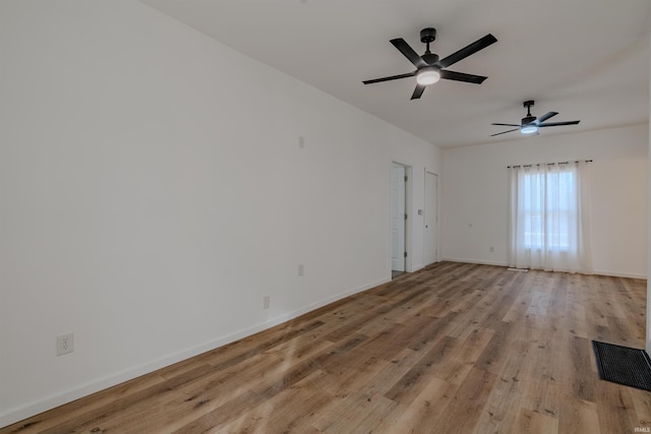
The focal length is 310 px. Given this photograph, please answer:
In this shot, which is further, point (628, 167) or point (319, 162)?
point (628, 167)

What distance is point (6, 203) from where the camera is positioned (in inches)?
69.8

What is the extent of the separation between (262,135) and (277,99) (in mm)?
482

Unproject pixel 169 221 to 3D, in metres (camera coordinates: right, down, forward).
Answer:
(-1.24, 0.03, 2.49)

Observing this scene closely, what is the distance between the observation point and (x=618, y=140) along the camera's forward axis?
572 centimetres

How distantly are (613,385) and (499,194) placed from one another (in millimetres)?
5345

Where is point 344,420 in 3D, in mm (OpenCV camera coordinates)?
(111, 1199, 1844)

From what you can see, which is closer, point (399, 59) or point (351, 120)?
point (399, 59)

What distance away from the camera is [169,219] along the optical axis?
2488mm

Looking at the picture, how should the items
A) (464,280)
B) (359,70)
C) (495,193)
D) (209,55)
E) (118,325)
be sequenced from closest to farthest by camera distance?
1. (118,325)
2. (209,55)
3. (359,70)
4. (464,280)
5. (495,193)

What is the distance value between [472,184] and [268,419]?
22.7ft

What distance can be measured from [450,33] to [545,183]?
5.05 metres

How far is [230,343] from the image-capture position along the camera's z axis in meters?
2.91

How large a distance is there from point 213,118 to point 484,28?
2.43m

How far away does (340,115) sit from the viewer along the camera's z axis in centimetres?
430

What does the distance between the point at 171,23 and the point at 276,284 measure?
2.53 metres

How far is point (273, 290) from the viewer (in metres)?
3.36

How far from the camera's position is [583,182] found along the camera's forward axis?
5934 millimetres

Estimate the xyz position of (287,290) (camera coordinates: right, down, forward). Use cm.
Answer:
(-43, 83, 352)

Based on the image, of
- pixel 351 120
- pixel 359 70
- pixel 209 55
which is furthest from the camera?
pixel 351 120

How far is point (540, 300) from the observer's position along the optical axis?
4316mm

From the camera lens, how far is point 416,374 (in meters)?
2.36

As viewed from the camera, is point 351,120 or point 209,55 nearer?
point 209,55
